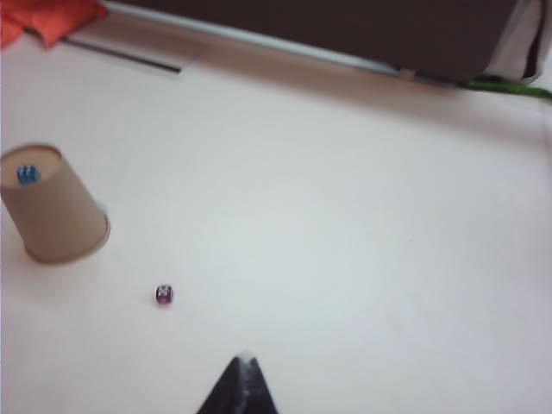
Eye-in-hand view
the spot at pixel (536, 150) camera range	512 millimetres
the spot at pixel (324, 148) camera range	491 millimetres
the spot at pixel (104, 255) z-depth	369 millimetres
